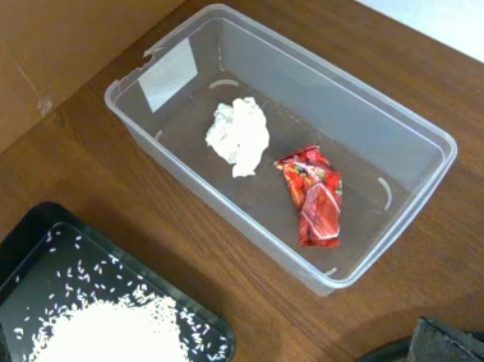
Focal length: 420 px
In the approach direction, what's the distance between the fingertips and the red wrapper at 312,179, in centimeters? 33.3cm
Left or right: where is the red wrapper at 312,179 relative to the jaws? right
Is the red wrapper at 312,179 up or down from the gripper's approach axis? down
